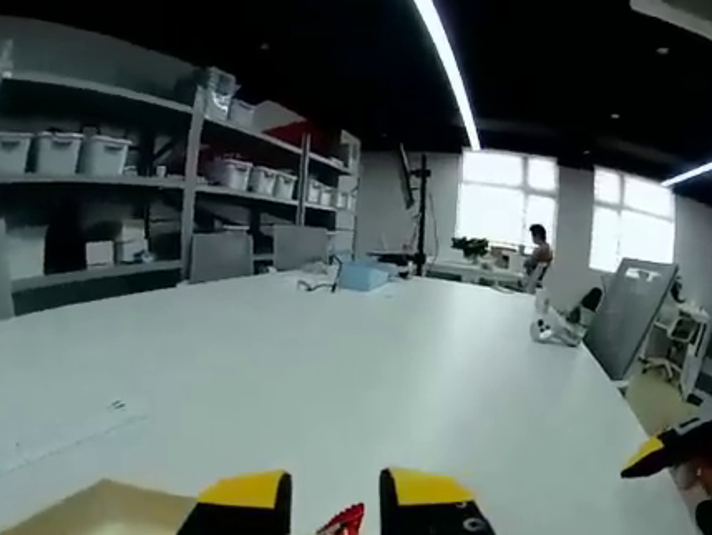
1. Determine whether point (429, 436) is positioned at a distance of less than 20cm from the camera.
No
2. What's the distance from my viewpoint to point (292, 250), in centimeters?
Roughly 272.0cm
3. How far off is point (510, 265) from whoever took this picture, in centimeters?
Roughly 341.4cm
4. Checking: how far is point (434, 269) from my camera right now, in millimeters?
Roughly 3127mm
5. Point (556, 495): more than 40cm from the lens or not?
No
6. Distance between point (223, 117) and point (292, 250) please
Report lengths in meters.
Roughly 1.247m
